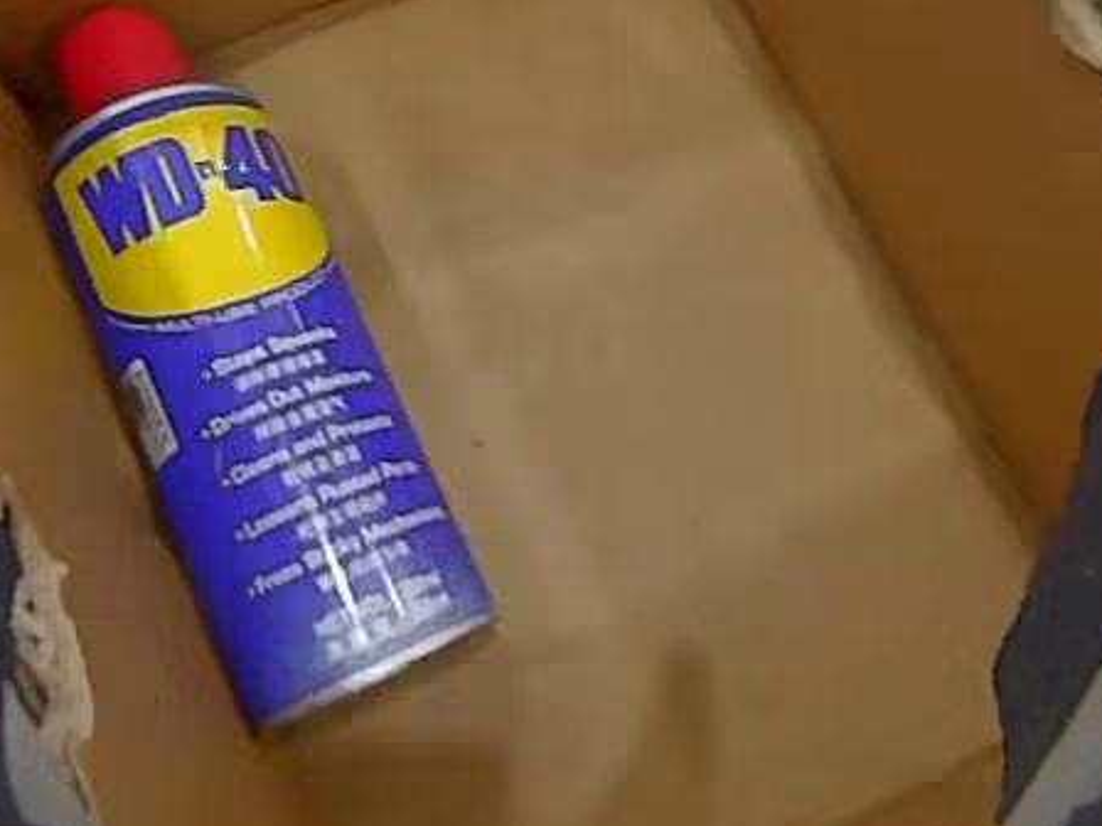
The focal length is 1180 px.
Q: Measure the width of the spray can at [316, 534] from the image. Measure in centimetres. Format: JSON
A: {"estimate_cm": 6.0}
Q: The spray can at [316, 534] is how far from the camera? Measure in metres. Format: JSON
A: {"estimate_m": 0.268}
